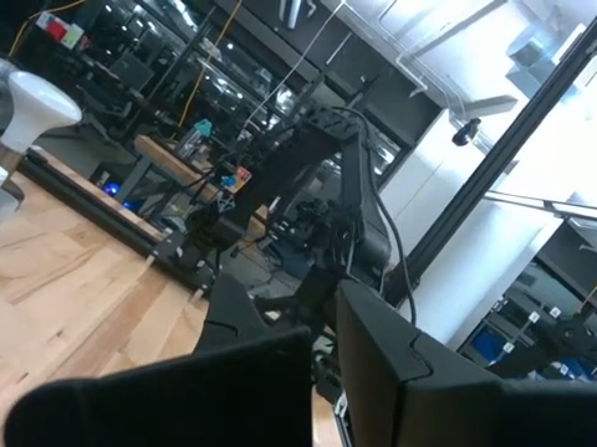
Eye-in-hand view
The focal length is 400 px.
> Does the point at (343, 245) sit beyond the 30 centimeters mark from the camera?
yes
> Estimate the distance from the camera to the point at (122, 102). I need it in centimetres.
That's 374 centimeters.
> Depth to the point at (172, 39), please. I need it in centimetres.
Looks like 384 centimeters.
